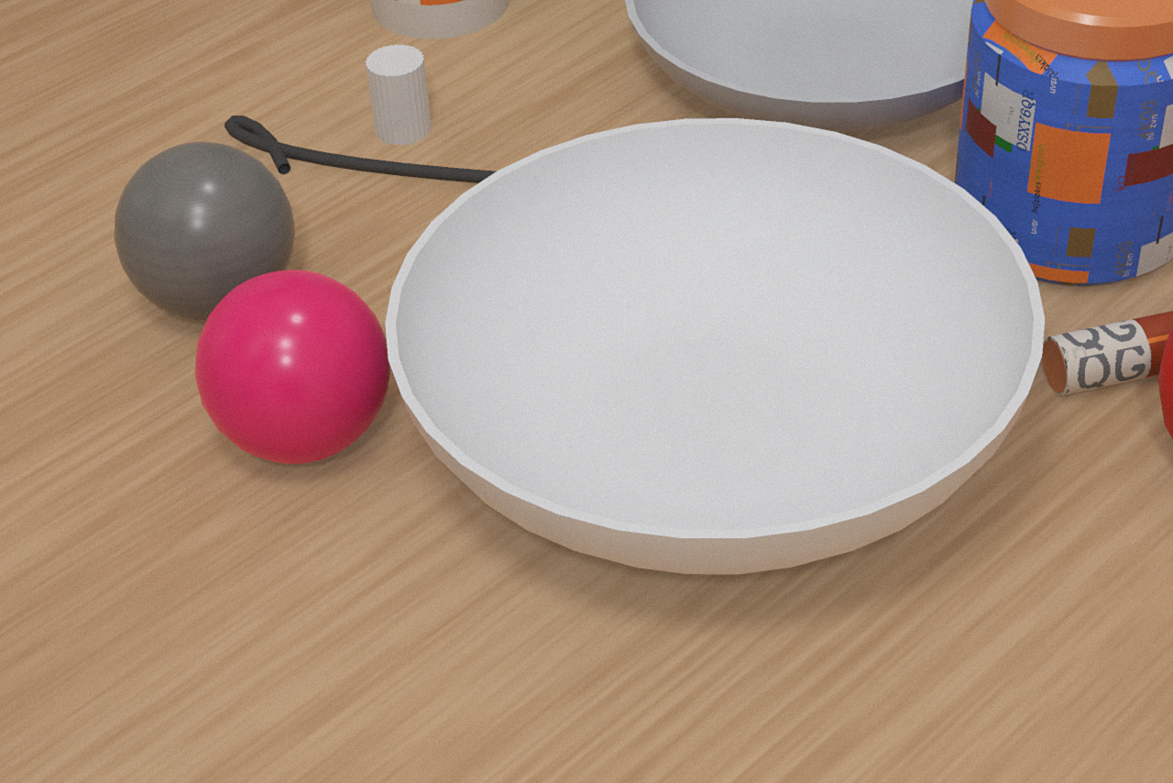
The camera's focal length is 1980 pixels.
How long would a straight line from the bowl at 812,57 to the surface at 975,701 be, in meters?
0.304 metres

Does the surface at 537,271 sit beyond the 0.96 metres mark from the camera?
No

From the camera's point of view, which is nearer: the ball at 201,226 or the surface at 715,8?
The ball at 201,226

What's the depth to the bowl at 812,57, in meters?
0.738 metres

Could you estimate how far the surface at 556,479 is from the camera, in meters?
0.573 metres

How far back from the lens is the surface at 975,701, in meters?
0.514 metres

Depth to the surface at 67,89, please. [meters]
0.752 metres

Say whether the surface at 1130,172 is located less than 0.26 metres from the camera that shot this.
No

